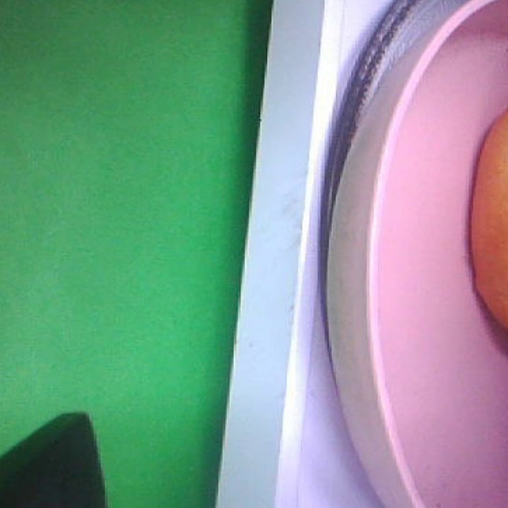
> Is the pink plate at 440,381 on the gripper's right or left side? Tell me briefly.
Should be right.
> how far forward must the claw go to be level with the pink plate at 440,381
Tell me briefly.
111 millimeters more.
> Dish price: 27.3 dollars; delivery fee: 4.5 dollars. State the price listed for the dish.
27.3 dollars
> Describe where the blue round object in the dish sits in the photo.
The round object in the dish is orange, not blue, and it sits at the right edge of the photo.
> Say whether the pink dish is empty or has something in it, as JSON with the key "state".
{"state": "has something in it"}
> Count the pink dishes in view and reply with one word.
One
